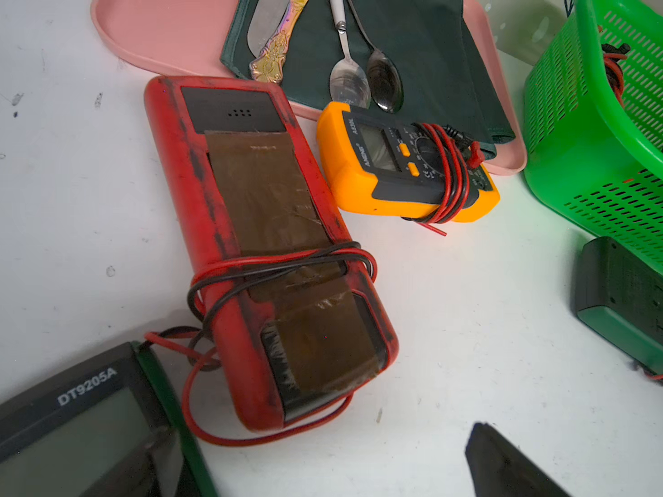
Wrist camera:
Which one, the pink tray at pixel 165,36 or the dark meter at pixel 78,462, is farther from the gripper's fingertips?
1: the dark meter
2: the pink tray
2

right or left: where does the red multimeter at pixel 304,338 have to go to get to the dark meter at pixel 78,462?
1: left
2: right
1

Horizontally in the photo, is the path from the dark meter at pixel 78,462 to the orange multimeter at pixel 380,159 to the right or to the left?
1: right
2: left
1

